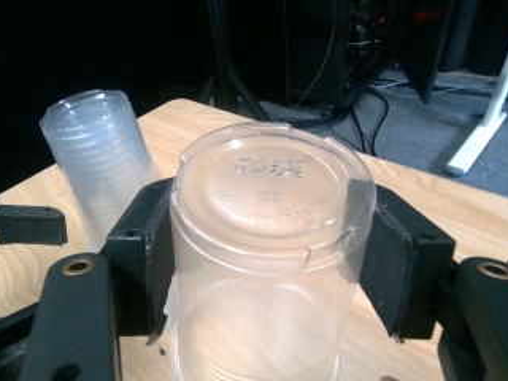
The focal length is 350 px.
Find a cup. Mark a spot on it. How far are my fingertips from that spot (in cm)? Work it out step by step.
Where the fingertips would meet: pixel (255, 210), depth: about 11.2 cm
Cup: pixel (273, 194), depth: about 8.4 cm
Forward = object depth - fingertip depth = 8.4 - 11.2 = -2.8 cm
Right of the fingertips: about 0.2 cm
Down from the fingertips: about -0.5 cm
Total distance = sqrt(forward^2 + right^2 + down^2) = sqrt((-2.8)^2 + 0.2^2 + (-0.5)^2) = 2.9 cm
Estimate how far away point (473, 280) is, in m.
0.06
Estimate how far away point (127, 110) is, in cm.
19.6
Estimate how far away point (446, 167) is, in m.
1.26
